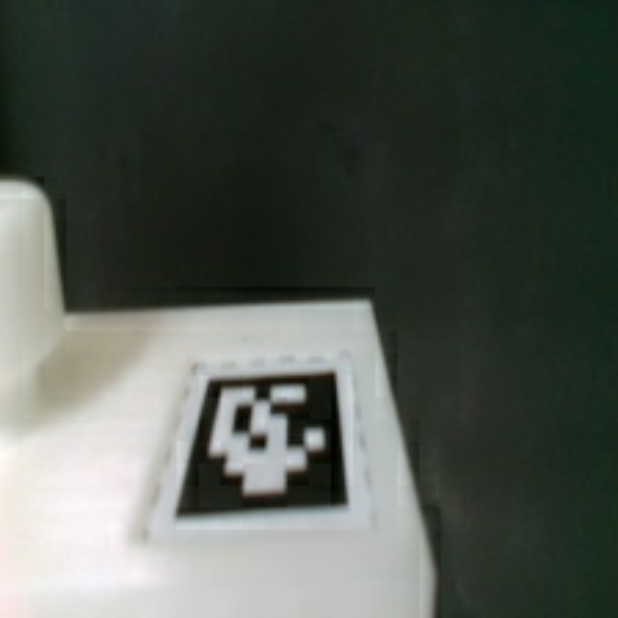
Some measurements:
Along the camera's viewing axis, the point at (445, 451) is 15.4cm out.
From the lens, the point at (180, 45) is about 12.2cm away.
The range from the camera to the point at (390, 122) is 12.9cm.
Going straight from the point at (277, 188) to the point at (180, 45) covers 3.5cm.
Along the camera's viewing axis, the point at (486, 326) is 14.5cm out.
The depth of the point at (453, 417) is 15.1cm.
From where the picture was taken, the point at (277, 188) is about 13.2cm away.
